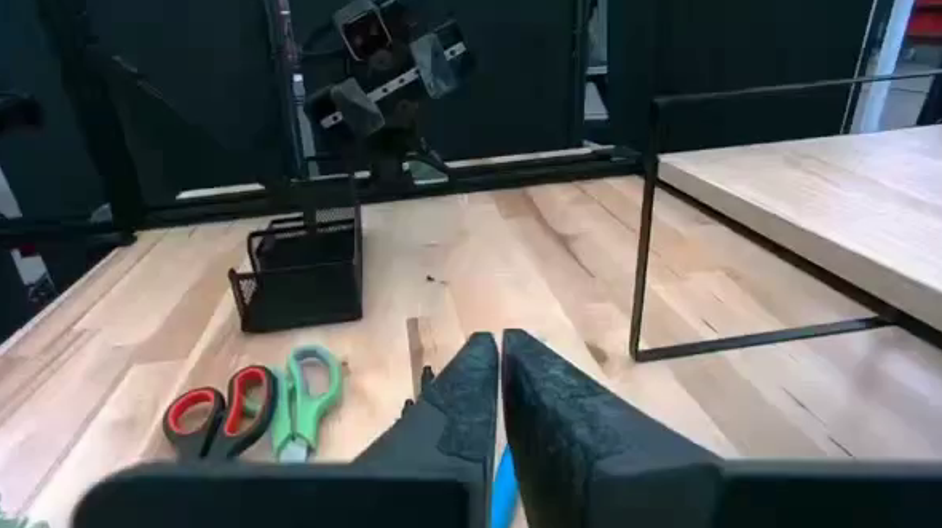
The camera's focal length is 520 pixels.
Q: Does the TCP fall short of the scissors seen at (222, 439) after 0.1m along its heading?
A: yes
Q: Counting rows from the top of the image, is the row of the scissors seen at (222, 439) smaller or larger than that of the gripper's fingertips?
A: larger
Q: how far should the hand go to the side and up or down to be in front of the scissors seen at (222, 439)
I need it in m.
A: left 0.149m and down 0.159m
